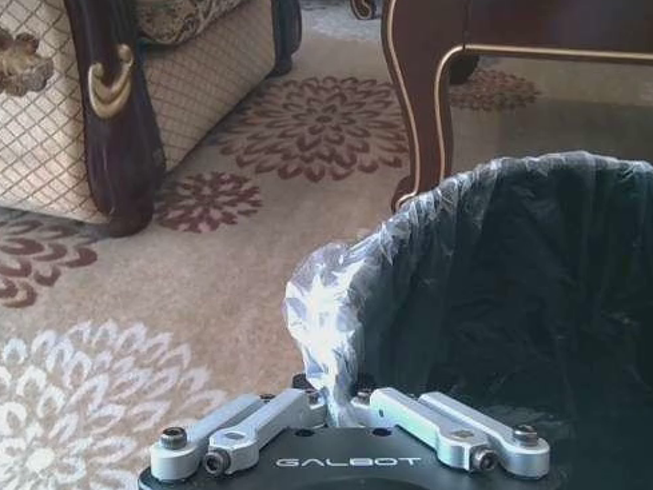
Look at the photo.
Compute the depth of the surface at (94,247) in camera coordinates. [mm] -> 931 mm
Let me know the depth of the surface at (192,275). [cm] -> 86.7 cm
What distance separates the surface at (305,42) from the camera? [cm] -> 183.3 cm
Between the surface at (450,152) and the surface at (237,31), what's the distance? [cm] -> 62.9 cm
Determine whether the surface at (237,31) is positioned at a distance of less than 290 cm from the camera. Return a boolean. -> true
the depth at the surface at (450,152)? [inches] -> 35.1 in
